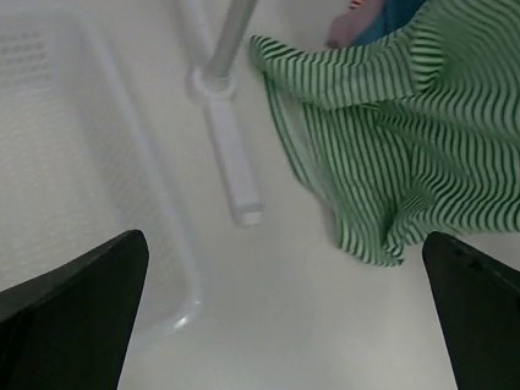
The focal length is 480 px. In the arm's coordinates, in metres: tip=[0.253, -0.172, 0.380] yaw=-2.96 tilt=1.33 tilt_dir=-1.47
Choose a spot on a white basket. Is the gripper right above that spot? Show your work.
White basket: at (31, 163)
Where the gripper would land: (176, 361)
Gap right in the image ≈ -0.171 m
Gap up in the image ≈ 0.188 m
Image right, in the arm's axes = (cos(yaw), sin(yaw)) = (cos(-2.96), sin(-2.96)) = (-0.984, -0.181)
Image up, in the arm's axes = (-sin(yaw), cos(yaw)) = (0.181, -0.984)
Move = gap right × image right + gap up × image up = -0.171 × (-0.984, -0.181) + 0.188 × (0.181, -0.984) = (0.202, -0.154) m
Goal = tip + move = (0.253, -0.172) + (0.202, -0.154) = (0.455, -0.326) m
Length of the move = √(0.202² + (-0.154)²) = 0.254 m
Lined up (within 0.02 m)? 0.254 ≥ 0.02, so no
